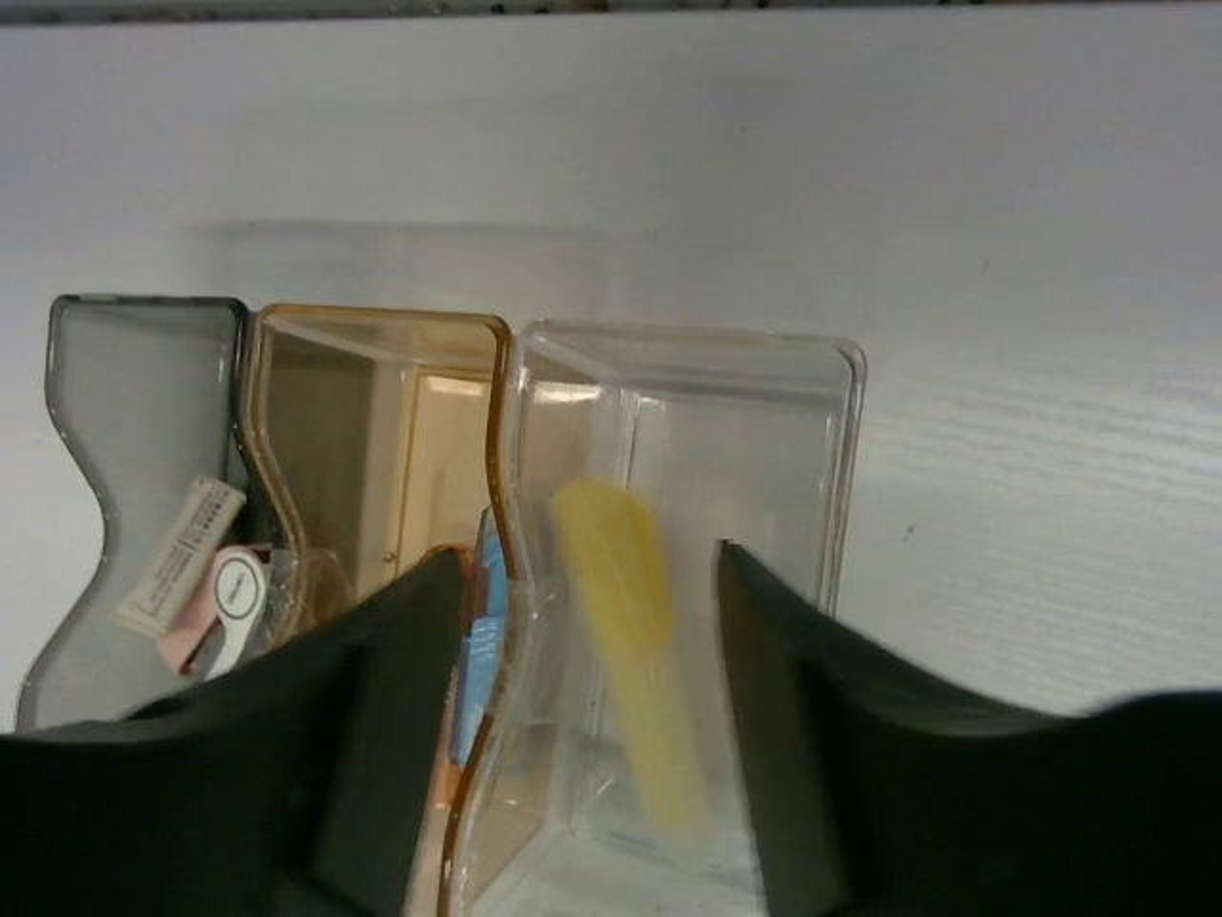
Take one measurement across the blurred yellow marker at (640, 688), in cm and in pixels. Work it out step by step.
Physical size ~ 11.3 cm
Opposite edges: (595, 479), (673, 840)
Apparent size = sqrt((673 - 595)**2 + (840 - 479)**2) = 369 px
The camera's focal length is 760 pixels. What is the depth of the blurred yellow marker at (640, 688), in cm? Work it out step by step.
Distance from the camera = focal length * physical size / apparent size = 760 * 11.3 / 369 = 23.3 cm
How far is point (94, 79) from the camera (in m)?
0.326
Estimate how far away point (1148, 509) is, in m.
0.190
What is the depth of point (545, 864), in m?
0.244
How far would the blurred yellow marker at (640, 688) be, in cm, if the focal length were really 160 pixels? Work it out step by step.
Distance from the camera = focal length * physical size / apparent size = 160 * 11.3 / 369 = 4.9 cm
